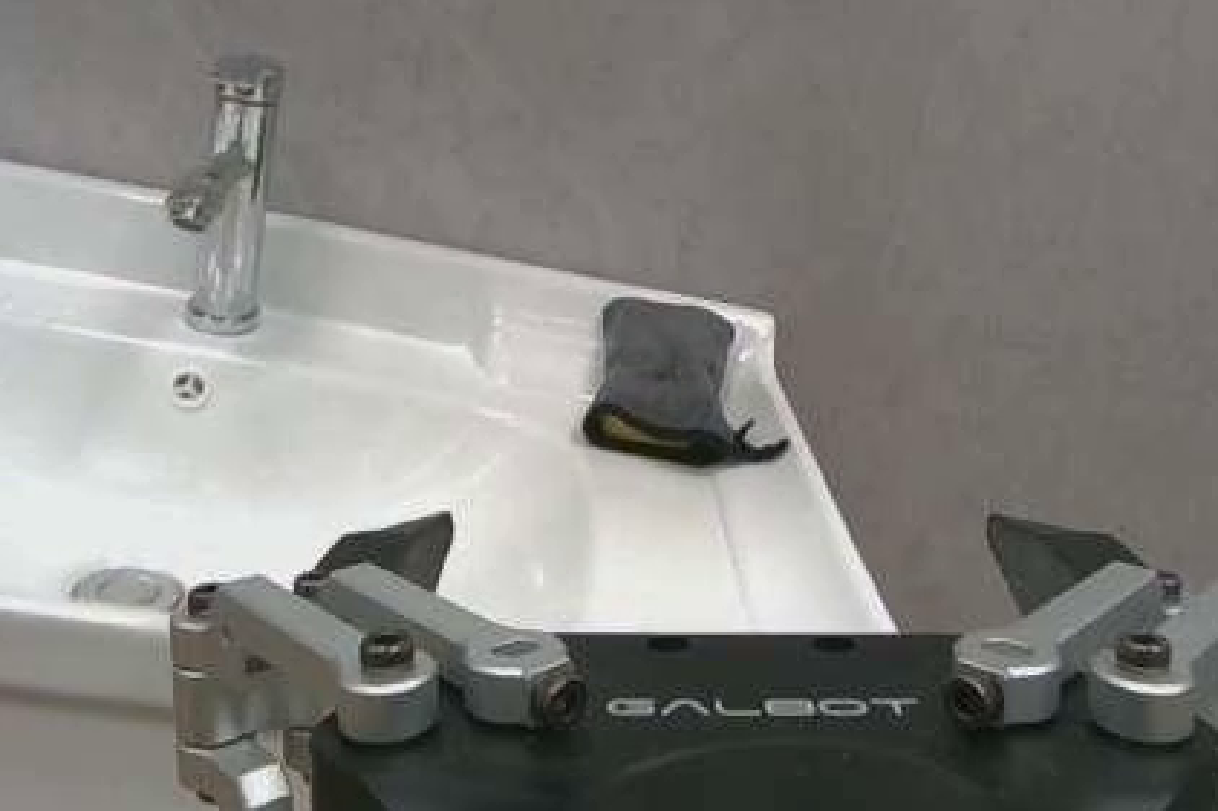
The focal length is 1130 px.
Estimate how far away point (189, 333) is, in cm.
75.4
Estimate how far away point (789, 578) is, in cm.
57.3
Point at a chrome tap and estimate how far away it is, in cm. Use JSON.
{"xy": [215, 203], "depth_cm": 66.0}
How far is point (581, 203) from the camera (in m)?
0.850
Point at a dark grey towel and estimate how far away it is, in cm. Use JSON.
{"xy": [659, 411], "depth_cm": 70.8}
